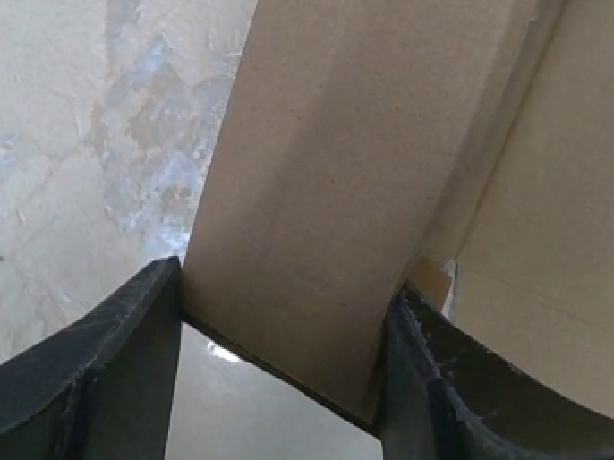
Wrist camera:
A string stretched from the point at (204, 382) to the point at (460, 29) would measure 17 cm.
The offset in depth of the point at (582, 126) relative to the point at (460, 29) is 10 cm.
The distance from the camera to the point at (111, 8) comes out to 24 cm.
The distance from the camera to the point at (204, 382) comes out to 25 cm.
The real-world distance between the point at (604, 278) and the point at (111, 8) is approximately 19 cm.
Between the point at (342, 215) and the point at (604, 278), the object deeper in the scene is the point at (604, 278).
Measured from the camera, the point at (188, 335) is 25 cm away.
